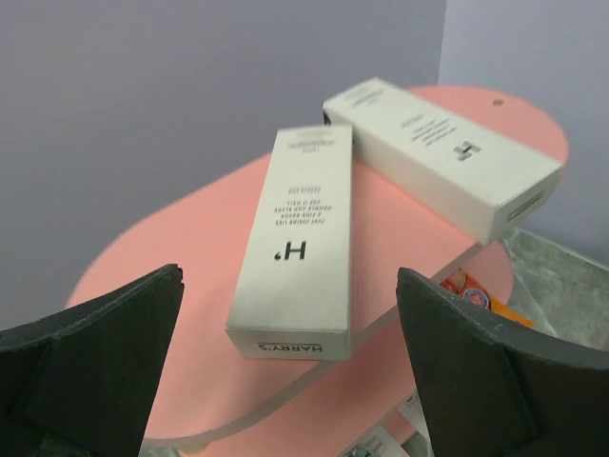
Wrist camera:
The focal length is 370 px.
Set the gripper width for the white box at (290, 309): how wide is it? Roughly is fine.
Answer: approx. 6cm
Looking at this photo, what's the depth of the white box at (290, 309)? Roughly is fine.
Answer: approx. 17cm
